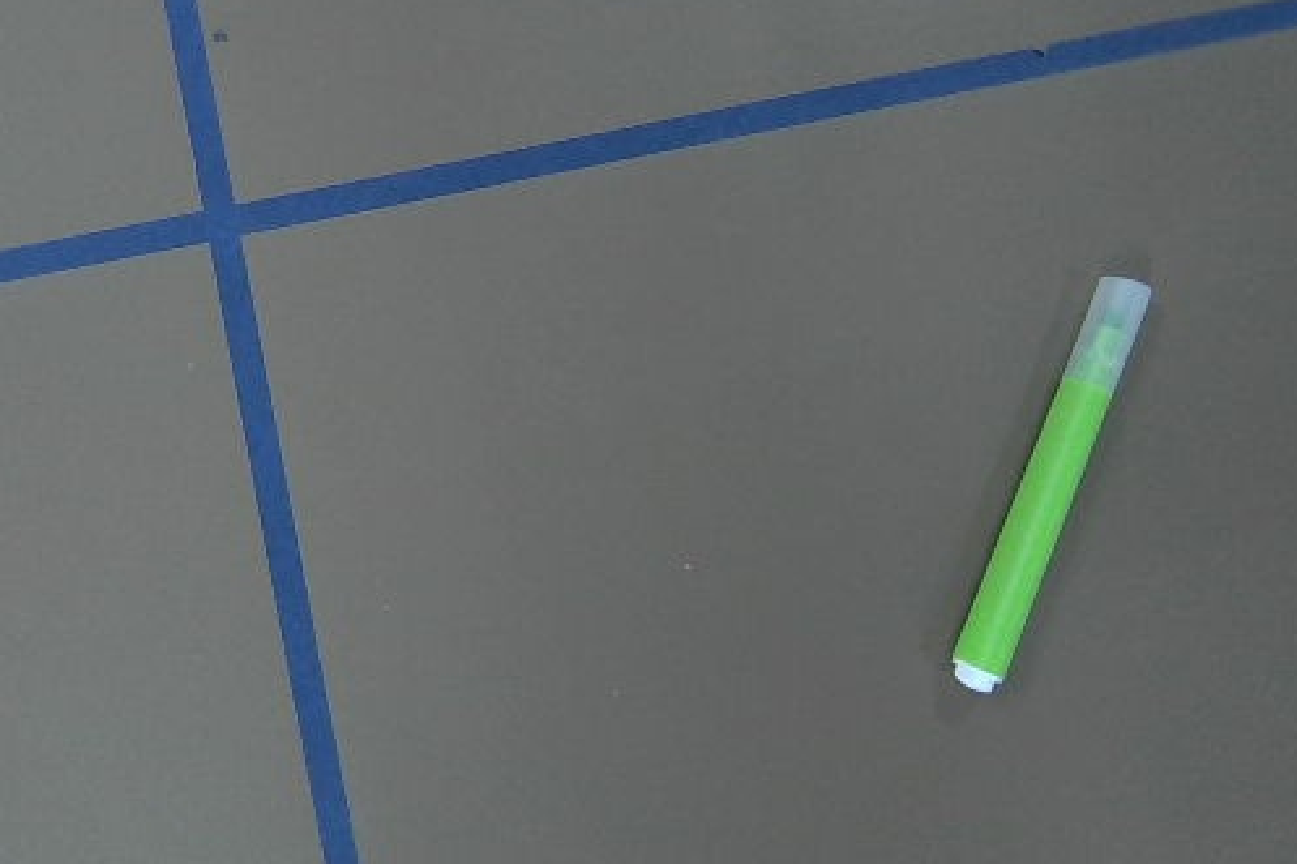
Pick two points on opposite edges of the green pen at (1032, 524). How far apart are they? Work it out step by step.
Real span ≈ 13.5 cm
Edges: (970, 687), (1128, 277)
Span in the image = √((1128 - 970)² + (687 - 277)²) = 439 px
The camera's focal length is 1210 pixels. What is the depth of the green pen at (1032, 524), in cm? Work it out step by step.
Depth = focal length × real span / span in the image = 1210 × 13.5 / 439 = 37.2 cm
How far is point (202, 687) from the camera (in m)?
0.372
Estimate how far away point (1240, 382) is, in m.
0.387
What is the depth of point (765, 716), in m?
0.375
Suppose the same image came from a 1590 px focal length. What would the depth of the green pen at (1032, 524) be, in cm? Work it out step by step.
Depth = focal length × real span / span in the image = 1590 × 13.5 / 439 = 48.9 cm
